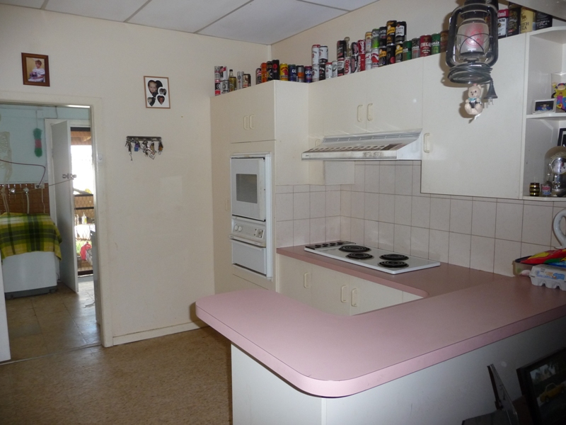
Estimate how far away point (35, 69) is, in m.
3.31
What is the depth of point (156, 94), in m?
3.81
